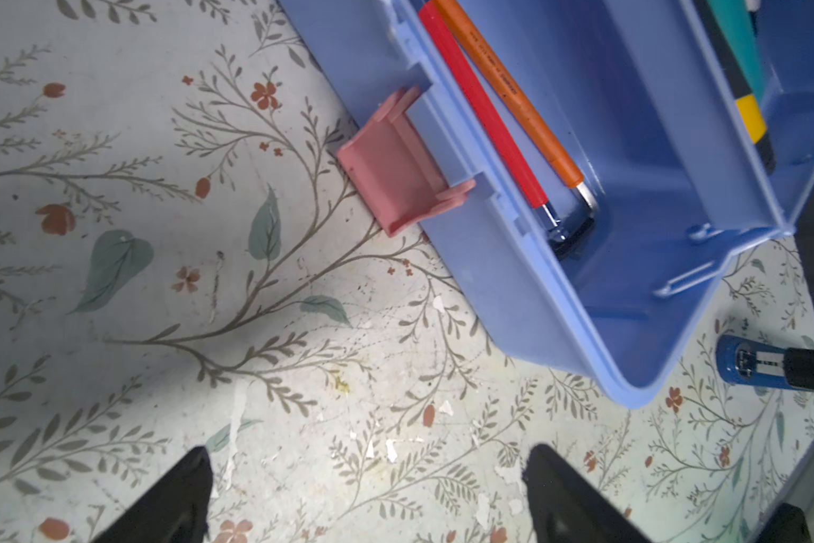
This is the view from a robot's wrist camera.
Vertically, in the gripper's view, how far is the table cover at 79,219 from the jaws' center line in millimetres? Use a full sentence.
The end-effector-frame vertical offset from the gripper line to the table cover at 79,219 comes out to 39mm up.

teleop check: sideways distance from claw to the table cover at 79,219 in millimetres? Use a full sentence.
The lateral offset of the table cover at 79,219 from the gripper fingertips is 110mm left.

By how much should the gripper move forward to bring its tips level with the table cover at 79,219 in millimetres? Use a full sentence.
The forward offset of the table cover at 79,219 from the gripper's fingertips along the tool axis is 71mm.

